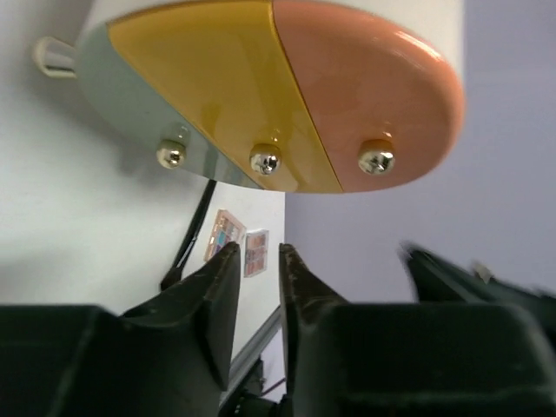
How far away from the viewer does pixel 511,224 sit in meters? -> 0.607
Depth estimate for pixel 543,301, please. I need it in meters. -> 0.211
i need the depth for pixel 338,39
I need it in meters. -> 0.133
